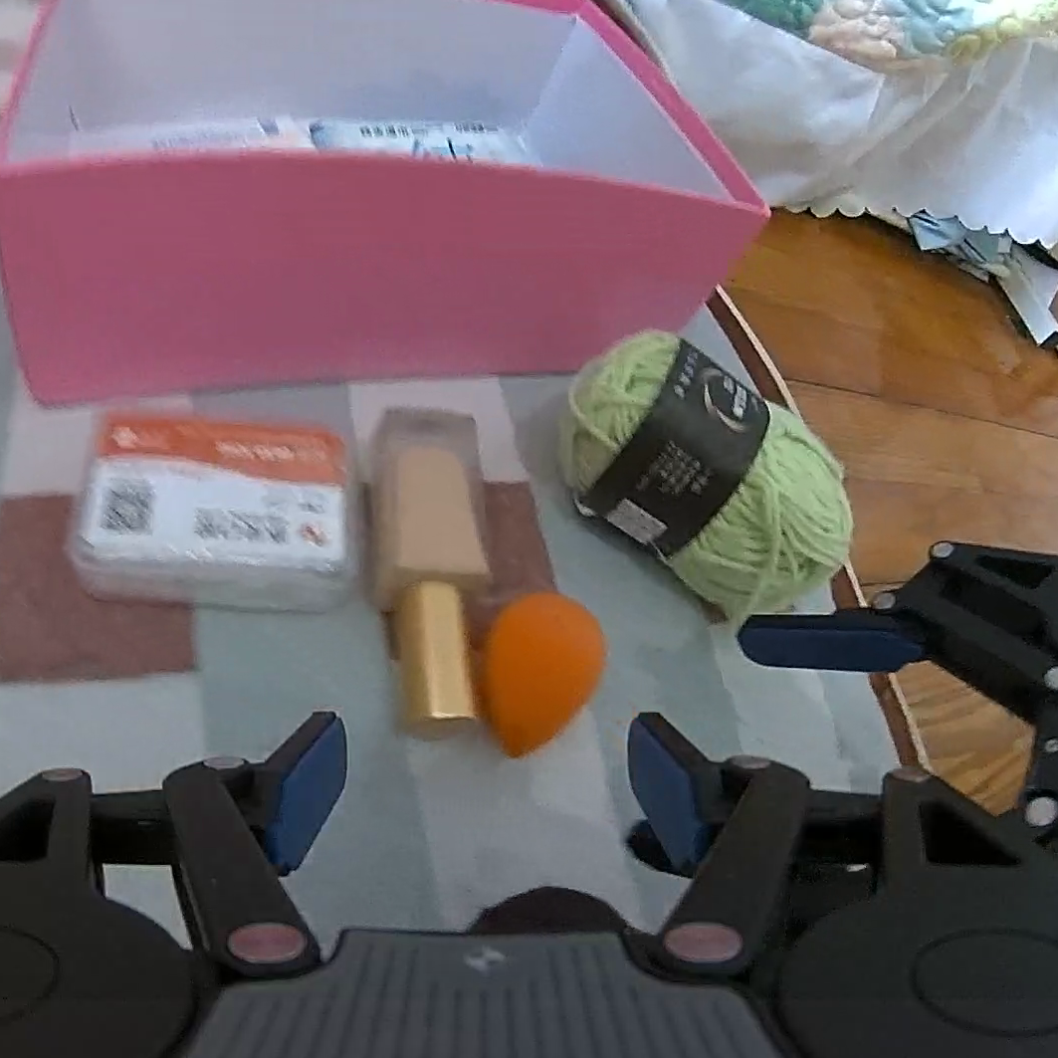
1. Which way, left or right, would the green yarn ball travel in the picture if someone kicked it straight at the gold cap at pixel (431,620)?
left
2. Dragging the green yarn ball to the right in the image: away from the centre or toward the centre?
away from the centre
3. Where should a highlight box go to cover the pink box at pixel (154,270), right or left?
left
